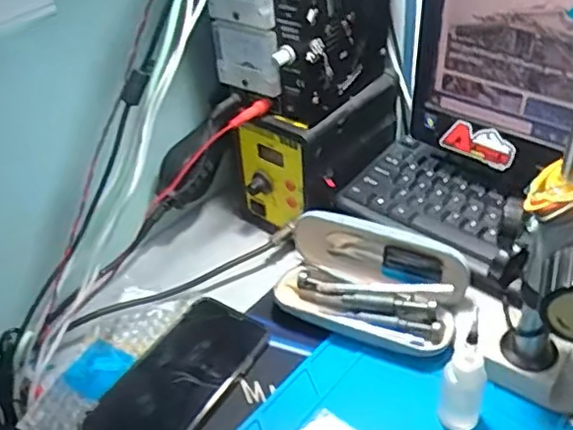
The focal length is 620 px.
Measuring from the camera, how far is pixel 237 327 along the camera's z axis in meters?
0.538

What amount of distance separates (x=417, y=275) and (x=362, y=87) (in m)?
0.184

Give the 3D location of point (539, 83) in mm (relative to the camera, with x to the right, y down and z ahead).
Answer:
(206, -107, 500)

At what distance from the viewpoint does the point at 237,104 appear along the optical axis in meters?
0.569

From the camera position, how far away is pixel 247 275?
608mm

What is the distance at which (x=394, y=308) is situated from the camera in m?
0.524

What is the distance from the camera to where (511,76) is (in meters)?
0.514

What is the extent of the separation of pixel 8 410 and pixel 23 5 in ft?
1.062

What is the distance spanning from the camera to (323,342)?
0.530m

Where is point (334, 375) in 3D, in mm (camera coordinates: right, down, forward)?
(40, 134, 512)

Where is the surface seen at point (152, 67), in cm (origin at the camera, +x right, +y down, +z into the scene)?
(-9.9, -10.9, 46.8)

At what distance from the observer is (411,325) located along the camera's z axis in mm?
520

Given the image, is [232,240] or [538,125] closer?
[538,125]

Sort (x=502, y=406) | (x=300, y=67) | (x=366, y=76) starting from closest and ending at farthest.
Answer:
1. (x=502, y=406)
2. (x=300, y=67)
3. (x=366, y=76)

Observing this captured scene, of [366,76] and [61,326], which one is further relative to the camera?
[366,76]

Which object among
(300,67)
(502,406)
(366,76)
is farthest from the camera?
(366,76)

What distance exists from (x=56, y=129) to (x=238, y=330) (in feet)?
0.785

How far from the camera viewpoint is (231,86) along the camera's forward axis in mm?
563

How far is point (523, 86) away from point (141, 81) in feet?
1.003

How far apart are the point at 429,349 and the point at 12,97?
39.7 cm

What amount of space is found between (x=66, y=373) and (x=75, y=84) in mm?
236

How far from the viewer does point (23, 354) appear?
1.676ft

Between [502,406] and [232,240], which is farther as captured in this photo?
[232,240]
